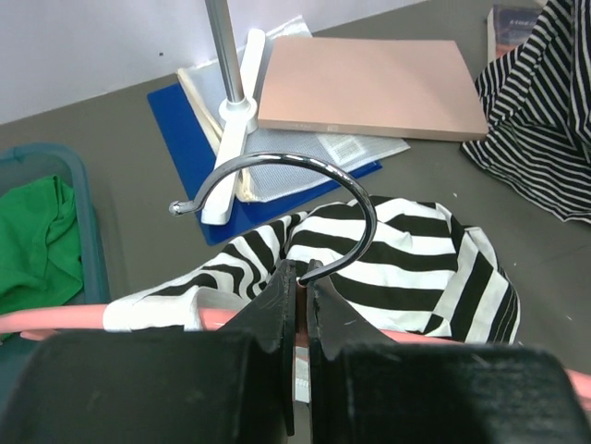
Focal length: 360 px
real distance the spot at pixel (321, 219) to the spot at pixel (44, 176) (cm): 36.8
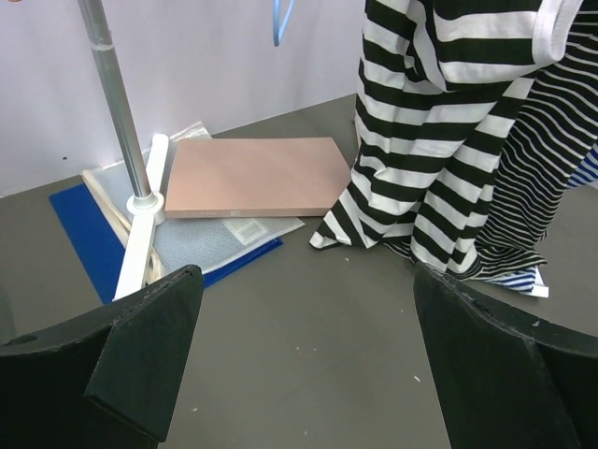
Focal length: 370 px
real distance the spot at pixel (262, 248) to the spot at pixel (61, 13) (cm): 42.5
